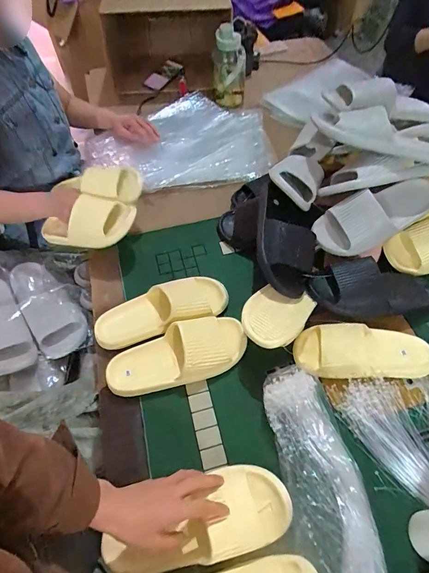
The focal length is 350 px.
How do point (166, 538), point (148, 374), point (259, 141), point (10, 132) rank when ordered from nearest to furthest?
point (166, 538) < point (148, 374) < point (10, 132) < point (259, 141)

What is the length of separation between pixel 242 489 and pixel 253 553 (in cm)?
8.1

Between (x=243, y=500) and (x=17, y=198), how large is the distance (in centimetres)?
79.9

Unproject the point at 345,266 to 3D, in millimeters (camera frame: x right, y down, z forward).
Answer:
(261, -40, 690)

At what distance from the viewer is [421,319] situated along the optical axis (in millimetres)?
711

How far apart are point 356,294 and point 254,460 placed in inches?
14.14

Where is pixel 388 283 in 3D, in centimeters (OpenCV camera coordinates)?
(34.6, -0.6, 68.7)

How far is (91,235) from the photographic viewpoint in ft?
2.536

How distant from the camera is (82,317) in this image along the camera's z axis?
0.811 metres

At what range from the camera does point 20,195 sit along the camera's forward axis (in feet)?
2.709

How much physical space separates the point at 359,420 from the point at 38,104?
1.076m

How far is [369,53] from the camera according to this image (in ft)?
4.655

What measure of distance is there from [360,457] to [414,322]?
0.308 m

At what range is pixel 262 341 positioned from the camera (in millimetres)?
587

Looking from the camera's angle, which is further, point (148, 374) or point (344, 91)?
point (344, 91)

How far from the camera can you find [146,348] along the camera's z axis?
0.647 m

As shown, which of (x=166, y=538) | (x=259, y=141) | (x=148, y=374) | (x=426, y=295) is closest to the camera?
(x=166, y=538)

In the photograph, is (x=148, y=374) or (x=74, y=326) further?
(x=74, y=326)

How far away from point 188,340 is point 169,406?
121mm

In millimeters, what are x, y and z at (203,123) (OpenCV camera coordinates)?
(-36, -519, 1103)

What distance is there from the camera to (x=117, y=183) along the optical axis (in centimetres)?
82.1

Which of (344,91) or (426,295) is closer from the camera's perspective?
(426,295)

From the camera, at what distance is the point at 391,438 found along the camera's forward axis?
568mm
